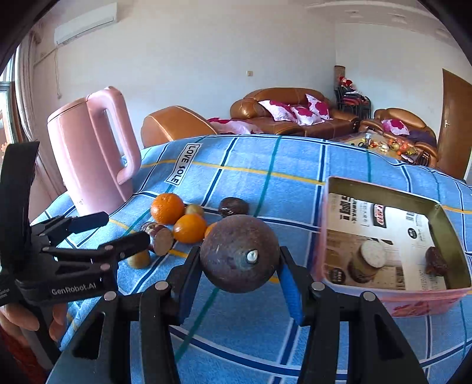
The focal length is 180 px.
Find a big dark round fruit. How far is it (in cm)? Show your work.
Location: (236, 236)
Edge pixels: (216, 286), (264, 222)
Size in pixels = sqrt((264 - 216)^2 + (286 - 222)^2) = 80 px
Physical size: about 4.6 cm
Distance = focal length * physical size / size in pixels = 180 * 4.6 / 80 = 10.3 cm
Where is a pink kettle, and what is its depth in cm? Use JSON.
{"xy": [96, 177], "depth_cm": 23.4}
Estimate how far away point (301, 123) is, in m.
2.021
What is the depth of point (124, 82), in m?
1.377
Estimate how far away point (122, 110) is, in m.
0.205
